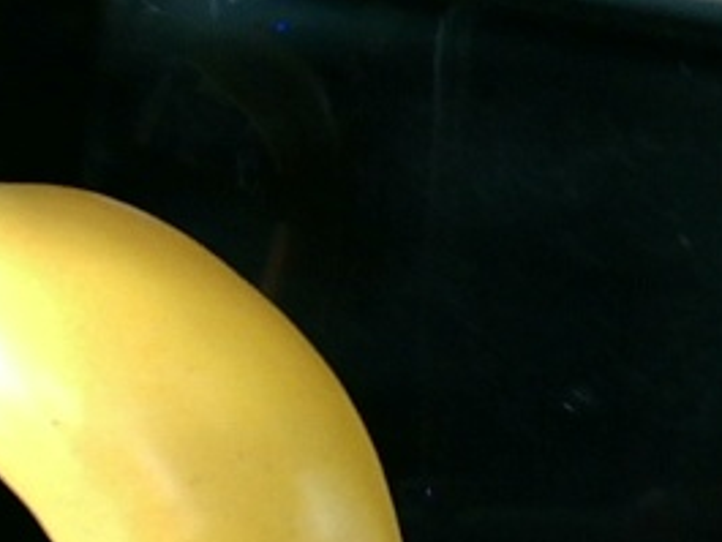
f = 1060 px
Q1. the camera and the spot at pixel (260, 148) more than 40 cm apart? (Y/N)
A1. N

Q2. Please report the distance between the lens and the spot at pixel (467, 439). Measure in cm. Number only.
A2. 32

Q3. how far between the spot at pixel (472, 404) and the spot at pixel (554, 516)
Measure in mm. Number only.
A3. 49

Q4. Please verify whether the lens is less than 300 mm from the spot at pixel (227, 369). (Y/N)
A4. Y

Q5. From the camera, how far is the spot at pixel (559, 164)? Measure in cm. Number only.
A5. 30

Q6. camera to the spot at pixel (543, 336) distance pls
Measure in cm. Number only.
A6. 31

